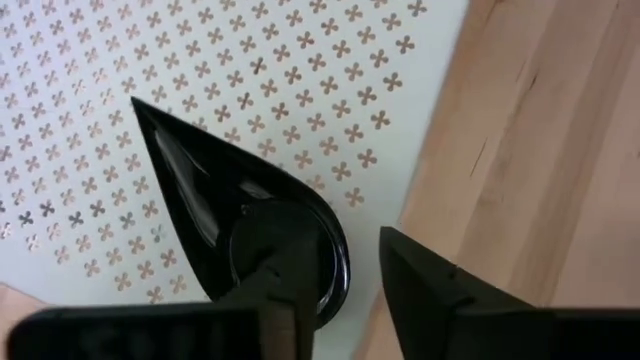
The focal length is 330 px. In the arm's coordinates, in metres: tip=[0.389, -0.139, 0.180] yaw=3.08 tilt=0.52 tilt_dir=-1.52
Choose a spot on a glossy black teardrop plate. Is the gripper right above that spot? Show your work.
Glossy black teardrop plate: at (232, 195)
Spot straight below the gripper: (352, 239)
Offset right in the image ≈ -0.047 m
Offset up in the image ≈ 0.018 m
Image right, in the arm's axes = (cos(yaw), sin(yaw)) = (cos(3.08), sin(3.08)) = (-0.998, 0.062)
Image up, in the arm's axes = (-sin(yaw), cos(yaw)) = (-0.062, -0.998)
Move = offset right × image right + offset up × image up = -0.047 × (-0.998, 0.062) + 0.018 × (-0.062, -0.998) = (0.046, -0.021) m
New position = tip + move = (0.389, -0.139) + (0.046, -0.021) = (0.435, -0.160) m
Distance to move = √(0.046² + (-0.021)²) = 0.051 m
Lined up (within 0.02 m)? 0.051 ≥ 0.02, so no
